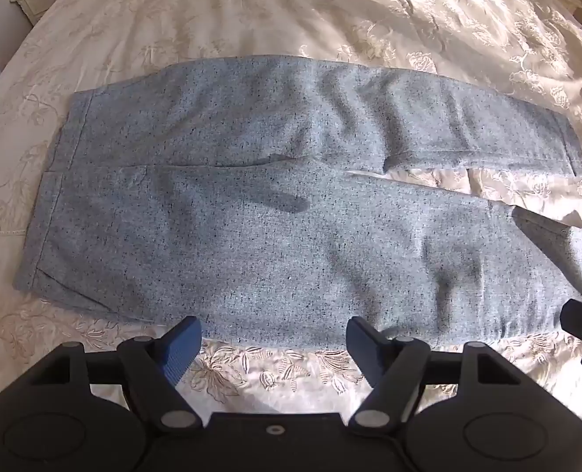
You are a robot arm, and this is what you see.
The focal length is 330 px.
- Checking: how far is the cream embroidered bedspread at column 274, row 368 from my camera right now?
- Around 29 centimeters.
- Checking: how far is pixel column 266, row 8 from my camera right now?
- Around 49 centimeters.
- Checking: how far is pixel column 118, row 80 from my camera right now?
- Around 42 centimeters.
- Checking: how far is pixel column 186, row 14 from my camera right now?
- Around 48 centimeters.
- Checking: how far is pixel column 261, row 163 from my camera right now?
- Around 35 centimeters.
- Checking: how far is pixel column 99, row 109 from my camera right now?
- Around 39 centimeters.
